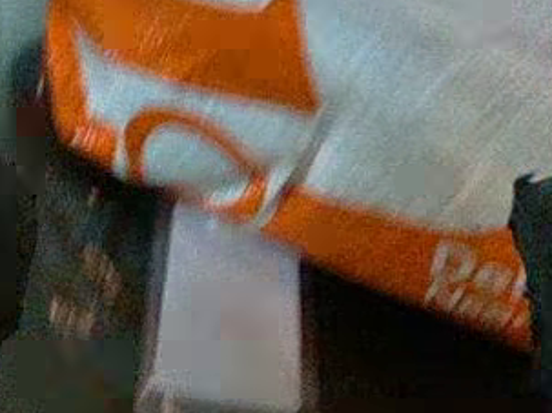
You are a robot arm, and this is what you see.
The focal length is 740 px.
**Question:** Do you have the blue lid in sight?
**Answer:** no

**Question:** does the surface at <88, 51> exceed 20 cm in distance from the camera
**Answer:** yes

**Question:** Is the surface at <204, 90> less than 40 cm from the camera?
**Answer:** yes

